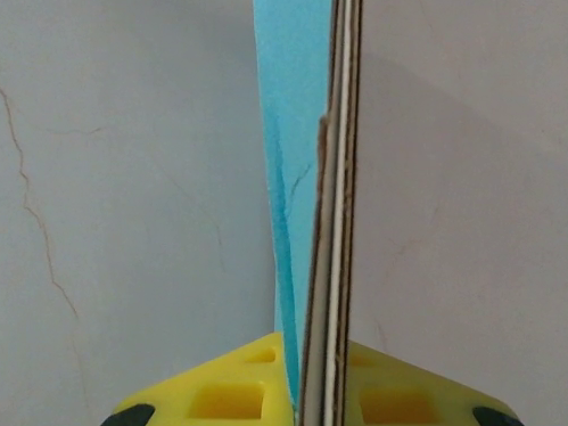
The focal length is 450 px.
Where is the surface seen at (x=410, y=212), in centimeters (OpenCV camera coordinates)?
(6.2, 0.0, 21.6)

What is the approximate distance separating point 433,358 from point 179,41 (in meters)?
0.190

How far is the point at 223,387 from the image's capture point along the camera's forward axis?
0.073 metres

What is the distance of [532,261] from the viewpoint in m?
0.233

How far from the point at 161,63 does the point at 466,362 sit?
20.3cm

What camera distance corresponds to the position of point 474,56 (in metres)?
0.223

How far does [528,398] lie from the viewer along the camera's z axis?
23.3 cm

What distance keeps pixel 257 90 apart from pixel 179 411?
6.17 inches

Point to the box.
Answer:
[326, 152]

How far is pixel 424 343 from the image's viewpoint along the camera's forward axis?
0.219 m

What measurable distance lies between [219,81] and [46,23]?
0.232 ft

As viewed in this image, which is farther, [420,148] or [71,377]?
[420,148]

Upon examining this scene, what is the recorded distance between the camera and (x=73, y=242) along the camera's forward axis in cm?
18.3

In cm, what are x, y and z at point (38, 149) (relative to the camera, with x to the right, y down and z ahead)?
(-9.7, -2.5, 17.9)

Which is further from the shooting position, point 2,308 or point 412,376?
point 2,308

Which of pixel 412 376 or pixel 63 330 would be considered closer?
pixel 412 376

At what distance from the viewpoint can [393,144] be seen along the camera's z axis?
0.699ft

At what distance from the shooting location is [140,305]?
0.189m
